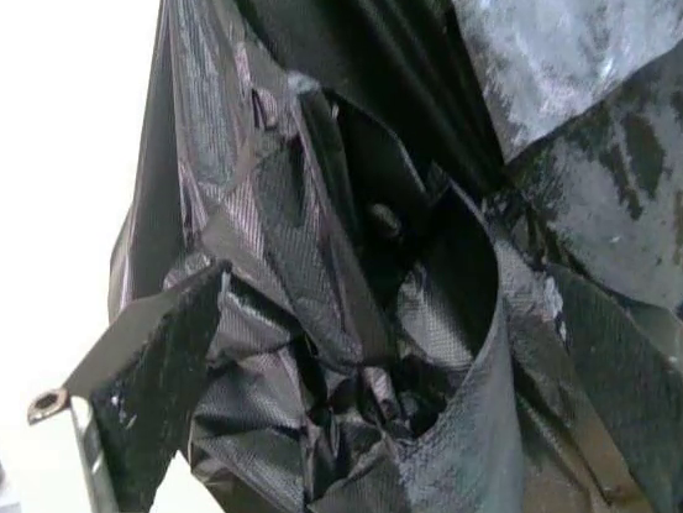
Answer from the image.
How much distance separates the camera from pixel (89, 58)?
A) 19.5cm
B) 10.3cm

A)

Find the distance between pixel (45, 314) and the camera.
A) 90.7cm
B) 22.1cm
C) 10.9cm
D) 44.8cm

B)

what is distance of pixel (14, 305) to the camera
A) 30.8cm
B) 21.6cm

B)

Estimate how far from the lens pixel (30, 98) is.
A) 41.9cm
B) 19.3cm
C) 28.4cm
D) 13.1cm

B)

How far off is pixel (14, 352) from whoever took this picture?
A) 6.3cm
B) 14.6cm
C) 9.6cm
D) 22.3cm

D)

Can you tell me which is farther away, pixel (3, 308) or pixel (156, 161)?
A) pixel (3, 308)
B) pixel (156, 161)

A)

